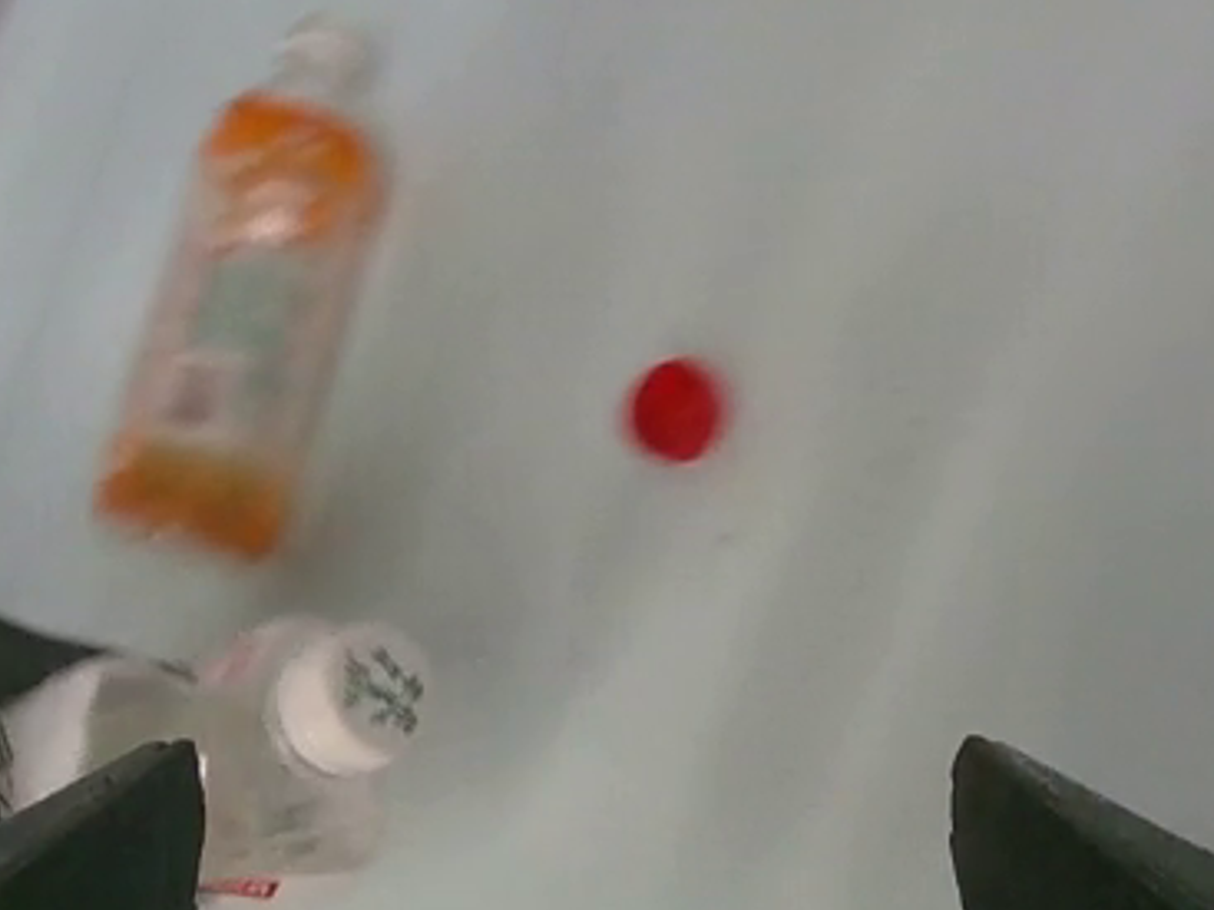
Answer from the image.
> Regardless of distance from the camera, which is larger, the white cap seen at (345,706) or the orange bottle?
The orange bottle.
> Assuming the orange bottle stays put, should the white cap seen at (345,706) be carried down or up in the picture to reach it?
Up.
> If the robot picked up the white cap seen at (345,706) and set it down at the orange bottle, would the object move farther from the camera or closer to the camera?
Farther.
